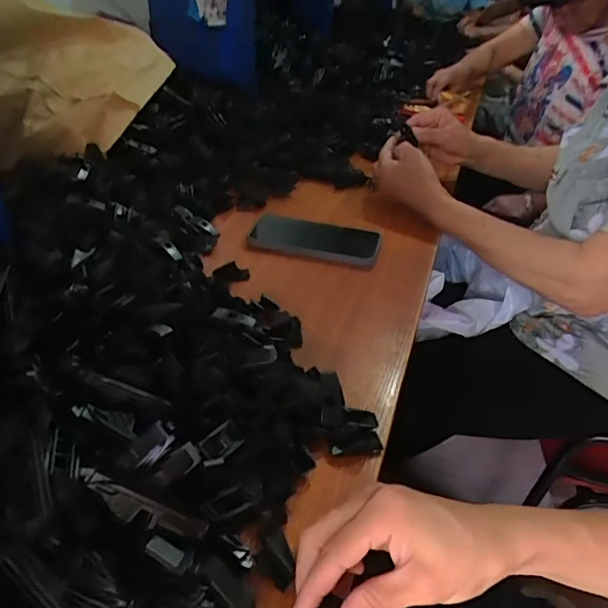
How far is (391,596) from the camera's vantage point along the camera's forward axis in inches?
10.07

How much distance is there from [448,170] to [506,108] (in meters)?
1.47

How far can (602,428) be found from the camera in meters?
0.65

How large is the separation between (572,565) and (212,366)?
0.27m

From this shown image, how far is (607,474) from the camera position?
0.68m

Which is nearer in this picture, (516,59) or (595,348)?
(595,348)

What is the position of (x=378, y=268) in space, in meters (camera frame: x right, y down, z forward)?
(0.092, -0.044, 0.610)

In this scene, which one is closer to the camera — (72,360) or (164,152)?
(72,360)

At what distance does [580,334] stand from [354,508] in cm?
48.3

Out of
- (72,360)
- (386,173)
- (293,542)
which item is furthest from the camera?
(386,173)

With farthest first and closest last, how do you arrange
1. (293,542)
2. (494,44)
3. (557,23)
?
(494,44) → (557,23) → (293,542)

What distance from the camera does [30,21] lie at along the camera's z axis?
2.183 feet

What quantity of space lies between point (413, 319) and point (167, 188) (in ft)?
1.29

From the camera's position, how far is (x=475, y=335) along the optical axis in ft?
2.28

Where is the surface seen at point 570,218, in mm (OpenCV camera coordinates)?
(342, -110, 632)

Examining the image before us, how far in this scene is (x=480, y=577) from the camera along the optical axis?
0.856 ft

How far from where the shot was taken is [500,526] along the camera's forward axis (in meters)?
0.27

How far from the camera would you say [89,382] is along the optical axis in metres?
0.35

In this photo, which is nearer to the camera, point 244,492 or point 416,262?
point 244,492

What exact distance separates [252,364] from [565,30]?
146.4 centimetres

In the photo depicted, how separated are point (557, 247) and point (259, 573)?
0.49m

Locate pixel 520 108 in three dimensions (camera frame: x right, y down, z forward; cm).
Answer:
(67.9, -61.5, 154.5)

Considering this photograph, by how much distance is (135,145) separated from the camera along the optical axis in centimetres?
73.8
